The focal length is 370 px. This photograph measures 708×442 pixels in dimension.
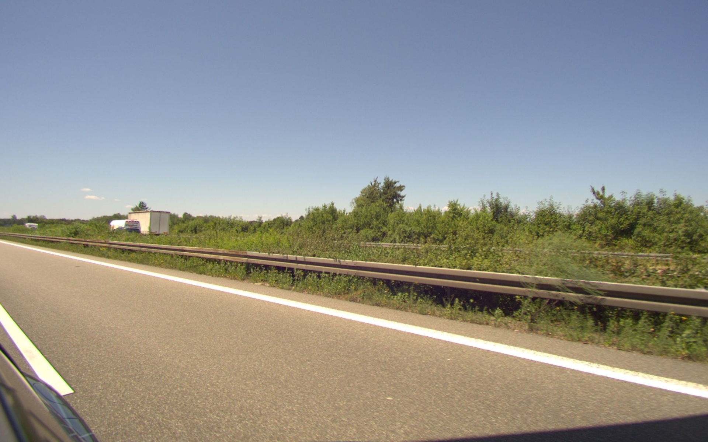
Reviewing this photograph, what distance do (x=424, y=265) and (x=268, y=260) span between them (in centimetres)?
449

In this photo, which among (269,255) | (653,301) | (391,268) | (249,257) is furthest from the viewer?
(249,257)

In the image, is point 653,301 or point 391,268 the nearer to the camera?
point 653,301

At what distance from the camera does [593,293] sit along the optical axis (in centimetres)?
483

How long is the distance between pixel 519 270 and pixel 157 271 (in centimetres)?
1064

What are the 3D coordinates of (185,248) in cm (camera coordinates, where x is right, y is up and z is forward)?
(-554, -96, 1253)

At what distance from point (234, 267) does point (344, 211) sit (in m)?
33.2

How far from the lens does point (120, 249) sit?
1707 centimetres

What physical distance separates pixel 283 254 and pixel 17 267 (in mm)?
11478

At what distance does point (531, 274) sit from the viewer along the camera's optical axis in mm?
5311

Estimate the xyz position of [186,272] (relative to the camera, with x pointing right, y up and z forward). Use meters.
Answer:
(-5.12, -1.63, 11.64)

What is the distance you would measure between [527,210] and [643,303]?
29974mm

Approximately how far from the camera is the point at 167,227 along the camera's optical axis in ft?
158

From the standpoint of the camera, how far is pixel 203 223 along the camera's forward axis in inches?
2815

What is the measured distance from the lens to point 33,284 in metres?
9.51

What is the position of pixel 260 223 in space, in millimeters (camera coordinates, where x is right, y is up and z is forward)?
(-14005, -593, 58287)

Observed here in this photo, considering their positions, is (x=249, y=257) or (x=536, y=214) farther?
(x=536, y=214)

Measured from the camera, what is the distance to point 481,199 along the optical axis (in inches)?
1414

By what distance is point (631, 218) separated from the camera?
26.0 meters

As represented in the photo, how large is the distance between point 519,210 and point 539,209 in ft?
6.59

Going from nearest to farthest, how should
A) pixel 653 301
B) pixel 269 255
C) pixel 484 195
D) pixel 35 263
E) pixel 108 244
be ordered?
pixel 653 301 < pixel 269 255 < pixel 35 263 < pixel 108 244 < pixel 484 195

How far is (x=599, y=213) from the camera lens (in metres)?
28.8

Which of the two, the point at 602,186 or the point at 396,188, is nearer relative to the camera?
the point at 602,186
